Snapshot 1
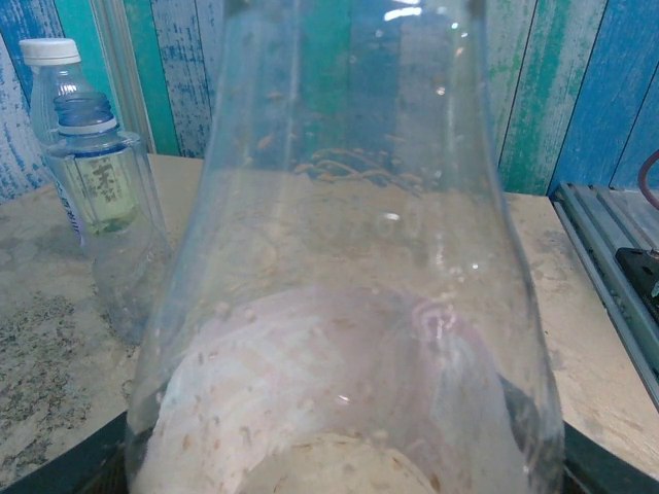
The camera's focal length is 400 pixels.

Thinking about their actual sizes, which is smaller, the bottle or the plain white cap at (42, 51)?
the plain white cap

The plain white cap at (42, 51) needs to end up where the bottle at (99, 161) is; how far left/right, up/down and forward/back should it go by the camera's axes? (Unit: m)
0.096 m to the right, 0.107 m down, 0.086 m back

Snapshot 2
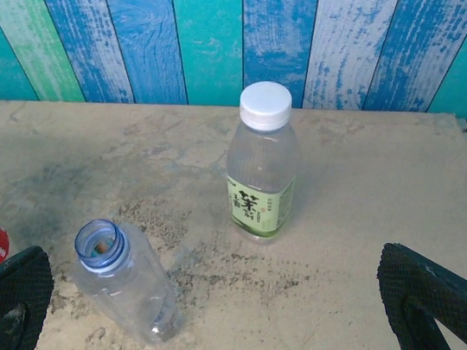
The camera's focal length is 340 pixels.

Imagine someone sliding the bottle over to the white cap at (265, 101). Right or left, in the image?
right

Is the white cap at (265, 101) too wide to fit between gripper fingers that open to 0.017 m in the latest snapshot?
yes

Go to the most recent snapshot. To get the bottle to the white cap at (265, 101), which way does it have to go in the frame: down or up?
up

